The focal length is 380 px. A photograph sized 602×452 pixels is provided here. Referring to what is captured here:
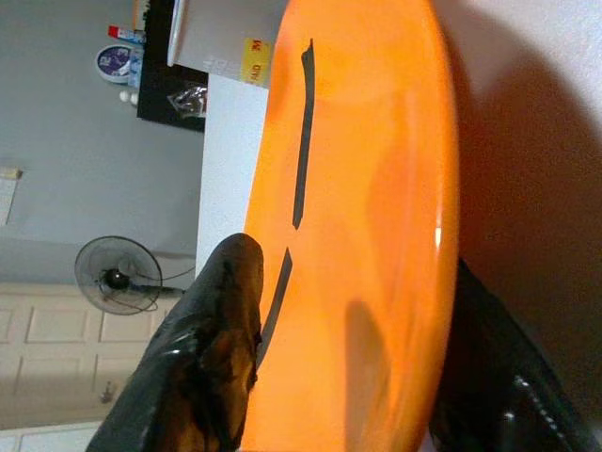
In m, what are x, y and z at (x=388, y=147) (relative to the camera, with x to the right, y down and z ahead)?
(0.019, -0.017, 0.084)

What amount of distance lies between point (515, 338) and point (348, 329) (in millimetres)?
51

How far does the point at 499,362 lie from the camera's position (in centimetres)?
6.2

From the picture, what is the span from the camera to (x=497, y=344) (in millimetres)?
62

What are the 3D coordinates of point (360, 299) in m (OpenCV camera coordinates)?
(0.016, 0.021, 0.101)

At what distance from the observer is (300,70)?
0.635 ft

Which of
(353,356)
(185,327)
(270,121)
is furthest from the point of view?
(270,121)

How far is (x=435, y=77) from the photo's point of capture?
64 mm

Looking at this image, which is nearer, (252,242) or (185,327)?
(185,327)

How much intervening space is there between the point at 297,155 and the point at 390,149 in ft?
0.36

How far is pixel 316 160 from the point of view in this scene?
0.521 ft

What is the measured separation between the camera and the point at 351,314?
10.7 centimetres

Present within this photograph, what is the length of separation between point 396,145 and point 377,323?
40 mm

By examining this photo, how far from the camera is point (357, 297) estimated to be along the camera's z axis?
103mm

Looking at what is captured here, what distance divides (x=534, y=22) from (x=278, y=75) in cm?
16.1

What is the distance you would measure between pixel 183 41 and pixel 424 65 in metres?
0.22

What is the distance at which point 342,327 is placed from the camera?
4.41 inches

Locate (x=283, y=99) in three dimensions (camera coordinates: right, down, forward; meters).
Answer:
(-0.010, -0.072, 0.222)

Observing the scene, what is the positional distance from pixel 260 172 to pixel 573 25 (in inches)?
7.93

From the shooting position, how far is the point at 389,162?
8.4cm

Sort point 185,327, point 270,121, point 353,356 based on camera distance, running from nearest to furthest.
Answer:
1. point 185,327
2. point 353,356
3. point 270,121

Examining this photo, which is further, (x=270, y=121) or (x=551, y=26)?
(x=270, y=121)
